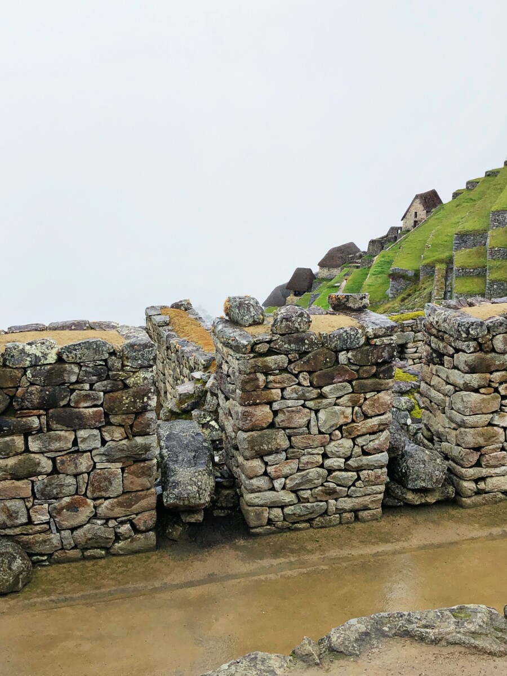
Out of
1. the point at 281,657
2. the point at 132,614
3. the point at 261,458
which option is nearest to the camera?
the point at 281,657

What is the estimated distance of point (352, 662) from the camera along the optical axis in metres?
4.07

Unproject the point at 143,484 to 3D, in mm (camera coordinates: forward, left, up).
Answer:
(6707, 1399, -1864)

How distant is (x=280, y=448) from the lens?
23.4ft

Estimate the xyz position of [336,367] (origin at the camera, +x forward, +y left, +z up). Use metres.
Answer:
(7.02, -1.10, -0.39)

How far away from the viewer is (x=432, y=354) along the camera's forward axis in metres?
8.53

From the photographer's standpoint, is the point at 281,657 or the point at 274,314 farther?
the point at 274,314

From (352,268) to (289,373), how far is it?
5773cm

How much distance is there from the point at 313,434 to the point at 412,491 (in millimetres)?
2051

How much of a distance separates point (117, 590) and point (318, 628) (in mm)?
2429

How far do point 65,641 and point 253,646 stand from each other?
6.56ft

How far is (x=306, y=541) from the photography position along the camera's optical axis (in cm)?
731

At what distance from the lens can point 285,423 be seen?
7.06 meters

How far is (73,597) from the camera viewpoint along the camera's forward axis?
623 centimetres

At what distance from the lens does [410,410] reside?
11320 millimetres

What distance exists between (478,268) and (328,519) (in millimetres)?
33789

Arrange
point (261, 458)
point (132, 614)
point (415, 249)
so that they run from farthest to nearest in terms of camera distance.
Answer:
point (415, 249) > point (261, 458) > point (132, 614)

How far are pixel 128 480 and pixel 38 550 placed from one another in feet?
4.64

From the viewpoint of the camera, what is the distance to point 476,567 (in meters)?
6.84

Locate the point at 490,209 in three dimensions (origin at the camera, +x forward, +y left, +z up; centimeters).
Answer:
(4634, -2079, 1130)

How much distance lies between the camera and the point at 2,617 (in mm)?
5879

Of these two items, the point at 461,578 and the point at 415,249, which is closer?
the point at 461,578
